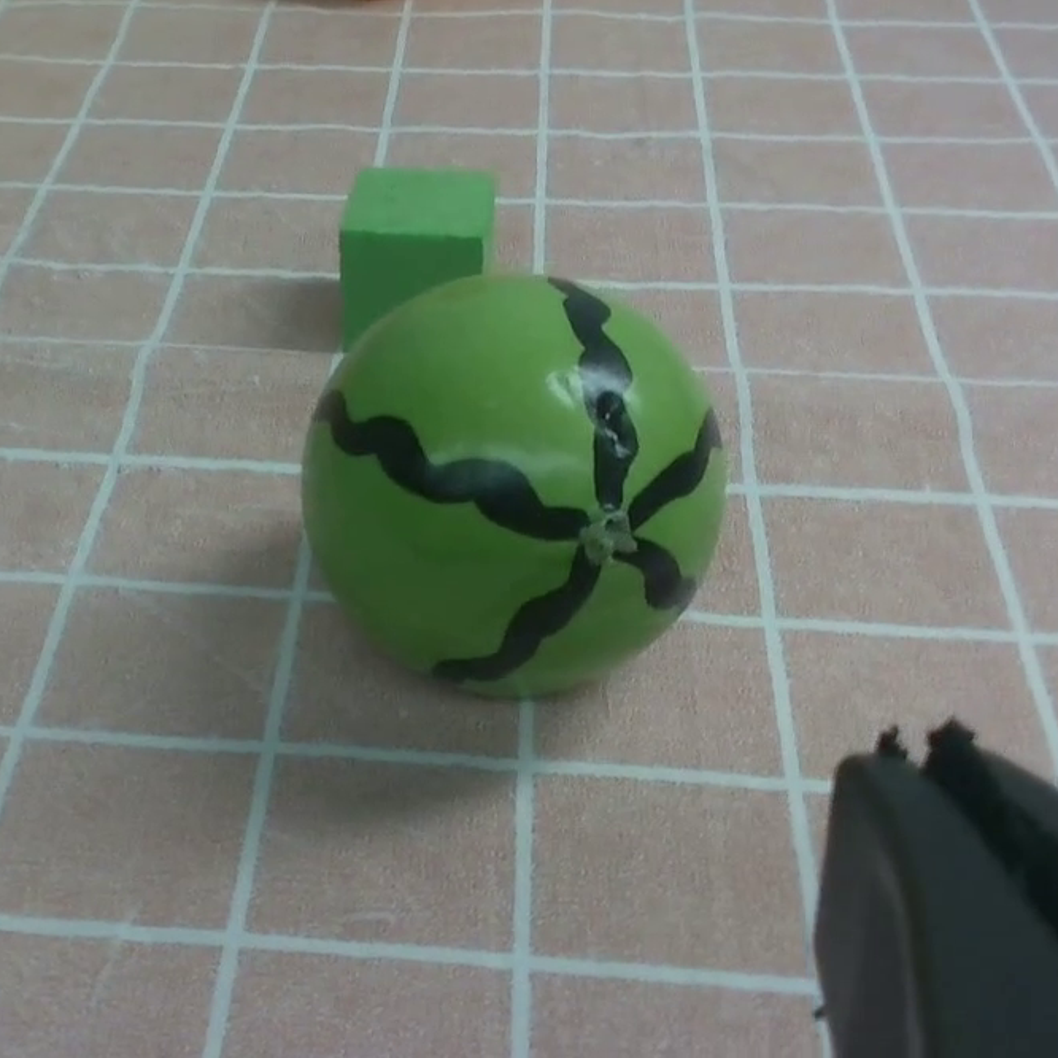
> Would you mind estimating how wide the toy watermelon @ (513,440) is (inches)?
My estimate is 2.9 in.
